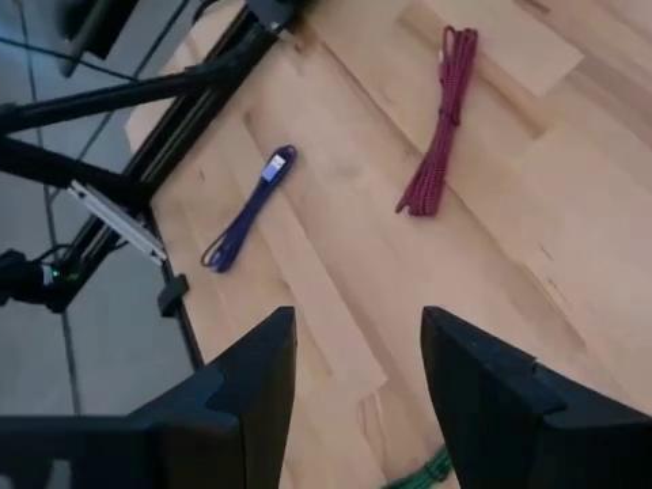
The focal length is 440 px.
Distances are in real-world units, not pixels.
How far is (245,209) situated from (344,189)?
5.09 inches

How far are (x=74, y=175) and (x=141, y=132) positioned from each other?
150 millimetres

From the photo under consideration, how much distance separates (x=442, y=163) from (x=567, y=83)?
4.24 inches

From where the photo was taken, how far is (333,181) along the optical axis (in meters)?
0.45

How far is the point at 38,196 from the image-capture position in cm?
329.1

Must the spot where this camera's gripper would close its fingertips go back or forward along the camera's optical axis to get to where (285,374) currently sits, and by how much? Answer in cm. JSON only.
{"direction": "back", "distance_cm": 2.2}

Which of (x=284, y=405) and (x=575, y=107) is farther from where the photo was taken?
(x=575, y=107)

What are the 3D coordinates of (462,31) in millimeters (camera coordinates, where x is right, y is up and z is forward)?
(120, 186, 385)

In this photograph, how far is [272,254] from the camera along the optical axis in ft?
1.57

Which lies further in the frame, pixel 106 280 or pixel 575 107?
pixel 106 280

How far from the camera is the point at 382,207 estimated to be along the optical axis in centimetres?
40.7

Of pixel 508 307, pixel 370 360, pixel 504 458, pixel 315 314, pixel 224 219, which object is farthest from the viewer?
pixel 224 219

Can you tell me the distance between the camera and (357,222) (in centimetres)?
42.0

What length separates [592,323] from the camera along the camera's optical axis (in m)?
0.29

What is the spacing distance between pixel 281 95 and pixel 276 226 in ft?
0.53

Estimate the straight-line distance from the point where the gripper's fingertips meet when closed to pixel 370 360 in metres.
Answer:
0.29

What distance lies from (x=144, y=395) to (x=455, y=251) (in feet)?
6.56

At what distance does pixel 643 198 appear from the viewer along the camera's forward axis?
288 millimetres

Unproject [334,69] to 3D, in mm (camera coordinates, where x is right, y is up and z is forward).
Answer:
(10, 191, 481)

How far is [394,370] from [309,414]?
0.10 m

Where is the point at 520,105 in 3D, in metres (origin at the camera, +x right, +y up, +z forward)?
(0.155, 0.111, 0.350)

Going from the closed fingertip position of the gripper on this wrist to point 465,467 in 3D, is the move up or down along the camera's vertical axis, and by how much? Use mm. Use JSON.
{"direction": "down", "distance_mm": 23}

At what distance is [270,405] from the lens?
73 mm

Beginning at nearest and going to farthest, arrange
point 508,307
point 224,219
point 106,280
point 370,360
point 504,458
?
point 504,458 < point 508,307 < point 370,360 < point 224,219 < point 106,280

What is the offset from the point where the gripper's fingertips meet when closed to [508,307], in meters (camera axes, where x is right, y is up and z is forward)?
(0.125, -0.027, 0.215)

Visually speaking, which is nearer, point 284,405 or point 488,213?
point 284,405

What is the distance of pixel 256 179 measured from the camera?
0.52 metres
